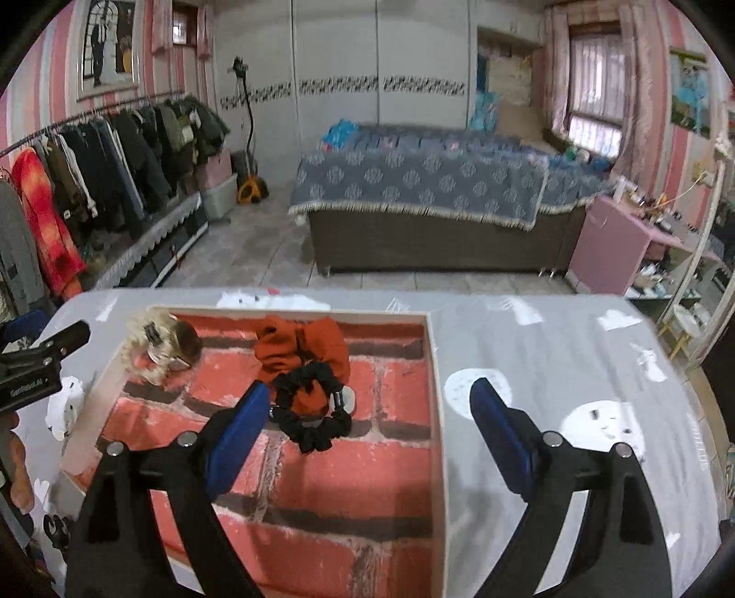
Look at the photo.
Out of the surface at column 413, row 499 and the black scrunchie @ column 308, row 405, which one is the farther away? black scrunchie @ column 308, row 405
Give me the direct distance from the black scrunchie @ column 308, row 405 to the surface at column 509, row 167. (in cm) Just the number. 145.6
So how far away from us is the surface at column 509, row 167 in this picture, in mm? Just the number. 1183
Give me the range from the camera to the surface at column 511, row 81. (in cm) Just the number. 226.7
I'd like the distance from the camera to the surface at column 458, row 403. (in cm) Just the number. 21.7
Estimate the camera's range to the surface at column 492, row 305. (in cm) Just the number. 30.9
